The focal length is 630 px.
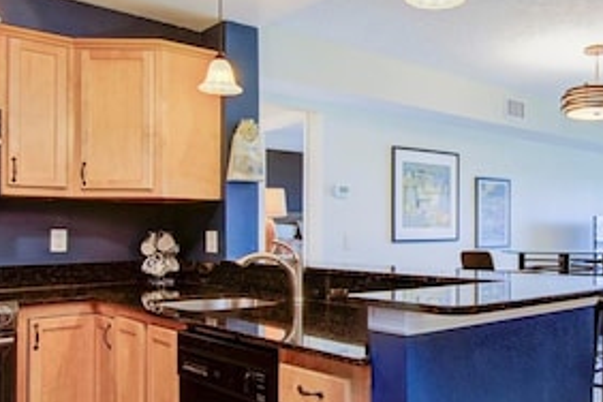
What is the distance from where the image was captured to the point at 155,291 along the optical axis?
3.42 metres

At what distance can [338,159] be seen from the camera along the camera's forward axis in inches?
196

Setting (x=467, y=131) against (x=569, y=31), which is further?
(x=467, y=131)

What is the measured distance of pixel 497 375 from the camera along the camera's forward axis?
1.62 m

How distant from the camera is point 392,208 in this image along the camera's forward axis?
5.26 meters

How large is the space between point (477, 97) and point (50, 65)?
10.7ft

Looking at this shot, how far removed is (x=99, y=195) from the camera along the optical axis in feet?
11.3

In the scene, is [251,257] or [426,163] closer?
[251,257]

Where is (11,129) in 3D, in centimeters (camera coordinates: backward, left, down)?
(-328, 129, -33)

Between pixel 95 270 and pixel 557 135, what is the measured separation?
433 cm

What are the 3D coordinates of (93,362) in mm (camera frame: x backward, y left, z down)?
(-3169, 919, 746)

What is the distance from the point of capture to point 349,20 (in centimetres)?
388

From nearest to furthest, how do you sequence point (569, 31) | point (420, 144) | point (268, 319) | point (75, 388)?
point (268, 319), point (75, 388), point (569, 31), point (420, 144)

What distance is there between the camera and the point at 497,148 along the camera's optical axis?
6058 mm

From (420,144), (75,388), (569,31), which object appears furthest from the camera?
(420,144)

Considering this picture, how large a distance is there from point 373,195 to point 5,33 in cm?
280

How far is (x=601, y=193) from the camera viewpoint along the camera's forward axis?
7093 millimetres

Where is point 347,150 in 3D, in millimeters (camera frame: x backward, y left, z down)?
(-5034, -394, -401)

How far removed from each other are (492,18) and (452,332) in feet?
8.70

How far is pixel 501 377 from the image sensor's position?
1627 millimetres

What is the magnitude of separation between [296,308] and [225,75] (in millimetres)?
1110

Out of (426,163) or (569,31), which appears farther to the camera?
(426,163)

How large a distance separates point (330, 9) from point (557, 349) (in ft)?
8.36
